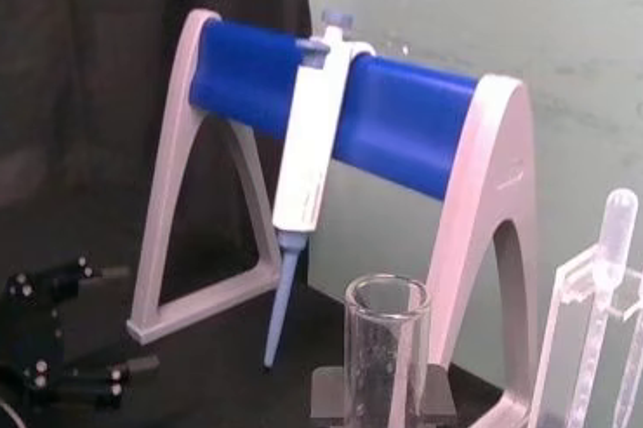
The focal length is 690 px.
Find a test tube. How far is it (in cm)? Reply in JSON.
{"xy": [388, 305], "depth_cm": 14.6}
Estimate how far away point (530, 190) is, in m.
0.401
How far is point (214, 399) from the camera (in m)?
0.537
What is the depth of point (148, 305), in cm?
59.3
